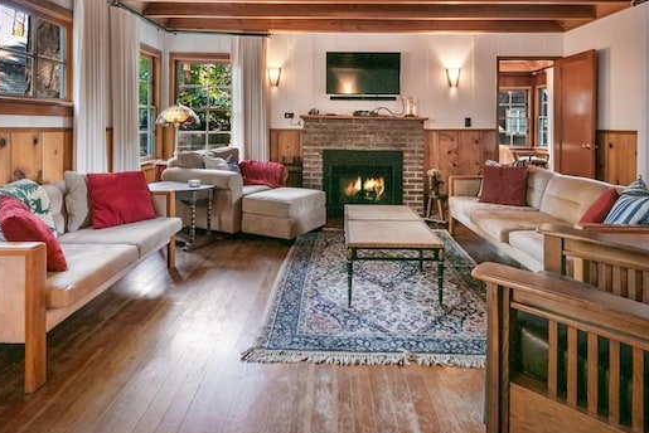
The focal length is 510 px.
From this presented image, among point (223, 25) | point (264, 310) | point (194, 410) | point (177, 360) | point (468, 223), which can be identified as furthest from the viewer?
point (223, 25)

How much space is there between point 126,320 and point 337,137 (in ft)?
13.8

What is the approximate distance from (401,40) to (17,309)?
19.2 feet

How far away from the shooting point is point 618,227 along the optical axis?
274 centimetres

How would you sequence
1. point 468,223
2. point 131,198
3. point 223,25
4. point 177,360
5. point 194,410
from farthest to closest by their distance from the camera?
point 223,25 → point 468,223 → point 131,198 → point 177,360 → point 194,410

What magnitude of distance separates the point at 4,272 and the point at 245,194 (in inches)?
130

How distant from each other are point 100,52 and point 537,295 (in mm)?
4443

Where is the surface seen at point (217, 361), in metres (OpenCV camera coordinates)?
(-0.52, 0.71, 2.48)

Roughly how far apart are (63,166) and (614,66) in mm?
5769

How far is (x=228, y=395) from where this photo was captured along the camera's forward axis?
2.15 m

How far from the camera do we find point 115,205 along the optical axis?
12.3ft

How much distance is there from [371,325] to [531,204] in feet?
8.68

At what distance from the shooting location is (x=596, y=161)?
602 cm

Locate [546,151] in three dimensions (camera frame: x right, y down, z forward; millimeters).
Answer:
(3825, -1120, 8707)

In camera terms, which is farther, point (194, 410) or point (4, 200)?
point (4, 200)

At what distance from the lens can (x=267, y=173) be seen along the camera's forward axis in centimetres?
607

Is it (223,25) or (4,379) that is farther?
(223,25)

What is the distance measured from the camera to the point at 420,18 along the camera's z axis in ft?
18.7

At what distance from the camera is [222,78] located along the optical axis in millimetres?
6951

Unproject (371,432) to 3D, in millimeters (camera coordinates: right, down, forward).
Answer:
(173, 801, 1896)

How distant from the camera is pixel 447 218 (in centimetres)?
613

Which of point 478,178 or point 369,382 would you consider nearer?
point 369,382

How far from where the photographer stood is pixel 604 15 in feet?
18.9
